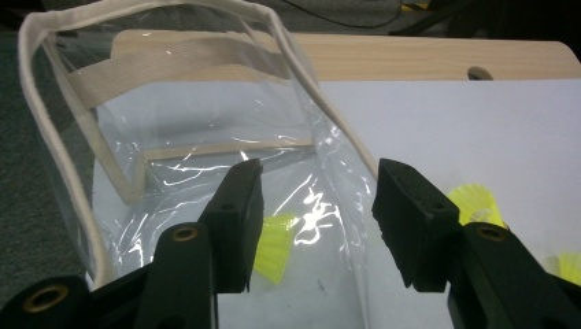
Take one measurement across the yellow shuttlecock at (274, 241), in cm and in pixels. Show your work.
True size ≈ 6.2 cm
Endpoints: (267, 278), (280, 215)
Size in pixels = √((280 − 267)² + (278 − 215)²) = 64 px
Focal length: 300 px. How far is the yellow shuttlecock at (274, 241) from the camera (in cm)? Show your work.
Depth = focal length × true size ÷ size in pixels = 300 × 6.2 ÷ 64 = 29.1 cm
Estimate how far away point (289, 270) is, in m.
0.29
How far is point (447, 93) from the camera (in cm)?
42.7
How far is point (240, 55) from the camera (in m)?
0.24
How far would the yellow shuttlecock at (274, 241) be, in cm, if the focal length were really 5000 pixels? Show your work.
Depth = focal length × true size ÷ size in pixels = 5000 × 6.2 ÷ 64 = 484.4 cm
